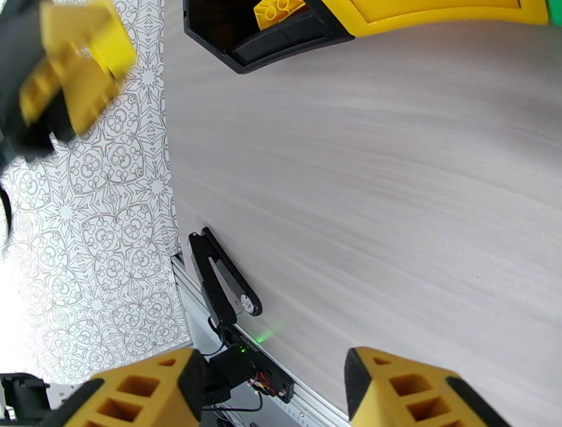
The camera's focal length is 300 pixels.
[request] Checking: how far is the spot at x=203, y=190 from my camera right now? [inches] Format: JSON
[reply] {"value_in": 16.4}
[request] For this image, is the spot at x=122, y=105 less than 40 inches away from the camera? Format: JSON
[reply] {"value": true}
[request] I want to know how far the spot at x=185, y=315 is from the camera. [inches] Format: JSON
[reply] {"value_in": 27.3}
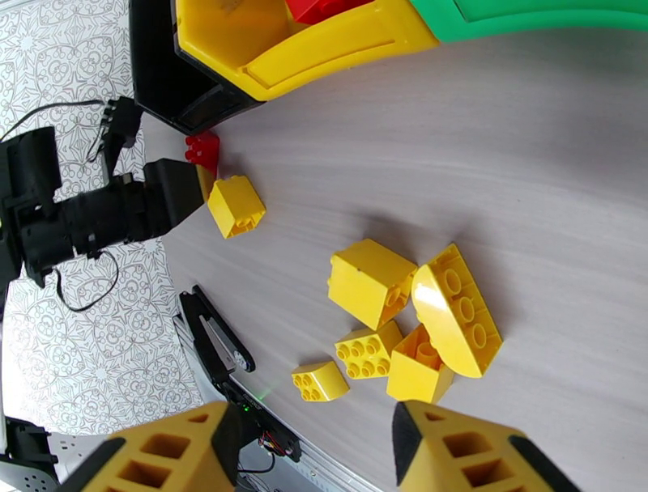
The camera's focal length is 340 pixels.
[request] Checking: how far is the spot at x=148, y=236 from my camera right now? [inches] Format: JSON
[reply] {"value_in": 10.4}
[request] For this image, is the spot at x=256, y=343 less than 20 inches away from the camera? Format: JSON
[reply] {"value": true}
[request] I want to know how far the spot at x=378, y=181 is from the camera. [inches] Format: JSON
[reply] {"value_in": 7.6}
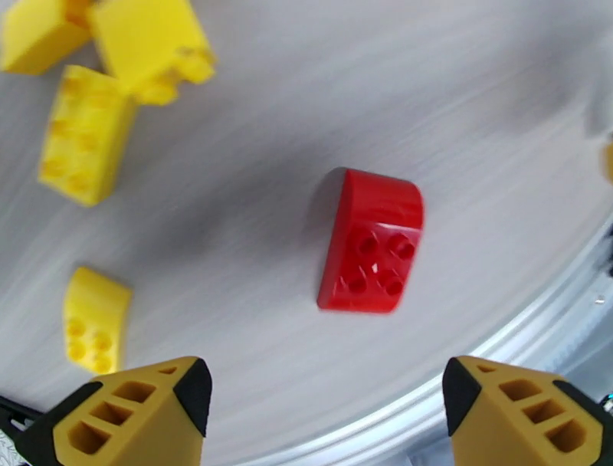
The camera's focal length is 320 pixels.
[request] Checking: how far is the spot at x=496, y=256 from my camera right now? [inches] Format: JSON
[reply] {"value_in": 6.2}
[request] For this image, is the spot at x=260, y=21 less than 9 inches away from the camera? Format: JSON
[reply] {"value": true}
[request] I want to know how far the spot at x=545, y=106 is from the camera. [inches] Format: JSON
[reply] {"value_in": 5.4}
